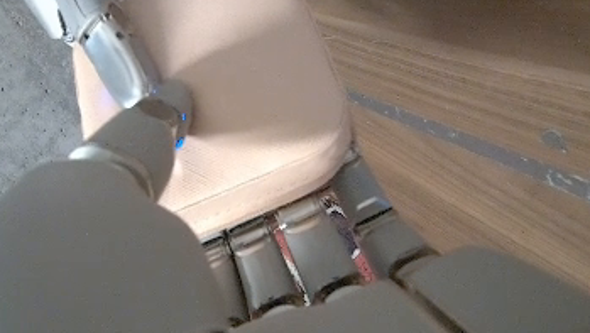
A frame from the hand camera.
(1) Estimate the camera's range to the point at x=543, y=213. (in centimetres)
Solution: 34.1 cm
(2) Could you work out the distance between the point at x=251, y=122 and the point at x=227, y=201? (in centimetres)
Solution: 2.8 cm
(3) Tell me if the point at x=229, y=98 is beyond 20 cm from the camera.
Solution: No
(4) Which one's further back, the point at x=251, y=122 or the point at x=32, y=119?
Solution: The point at x=32, y=119
